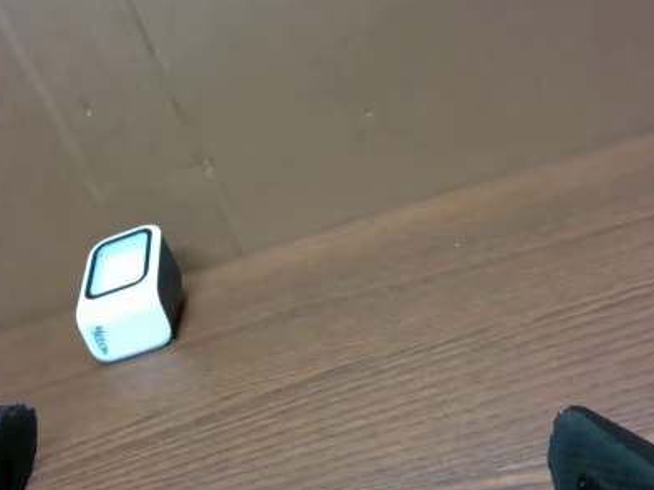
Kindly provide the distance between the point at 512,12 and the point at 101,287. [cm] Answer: 50.2
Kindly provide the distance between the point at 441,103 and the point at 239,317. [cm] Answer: 31.5
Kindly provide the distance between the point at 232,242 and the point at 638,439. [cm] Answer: 60.9
